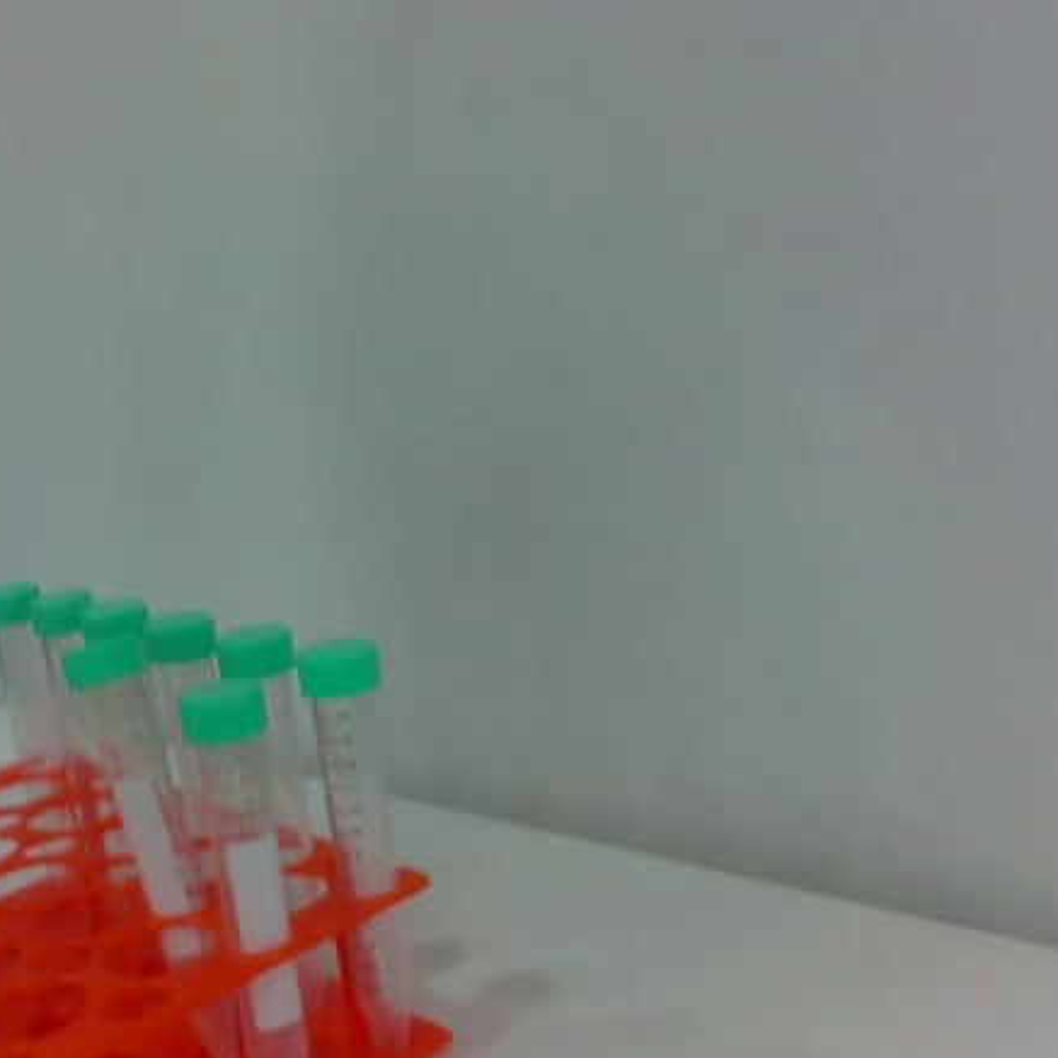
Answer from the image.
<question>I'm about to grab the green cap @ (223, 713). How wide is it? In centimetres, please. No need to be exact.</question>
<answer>2 cm</answer>
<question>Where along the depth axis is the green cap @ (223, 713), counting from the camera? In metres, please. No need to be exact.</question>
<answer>0.34 m</answer>
